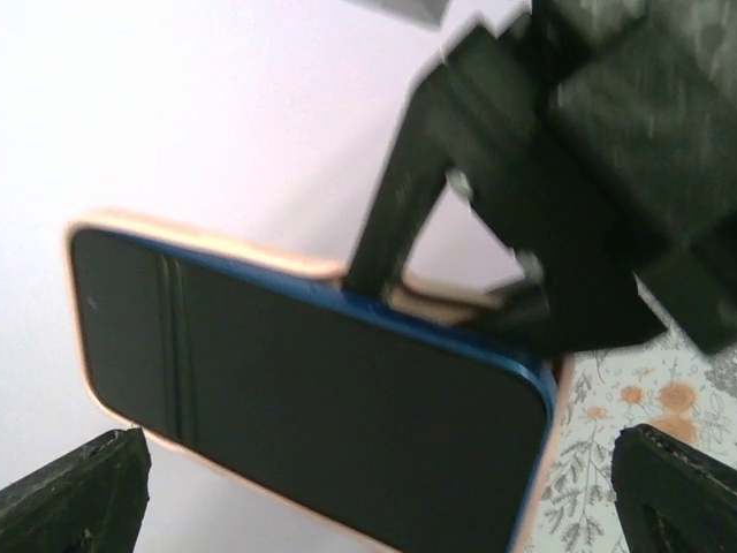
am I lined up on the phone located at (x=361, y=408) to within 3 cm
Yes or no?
yes
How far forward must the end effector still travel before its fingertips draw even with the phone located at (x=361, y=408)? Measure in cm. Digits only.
2.6
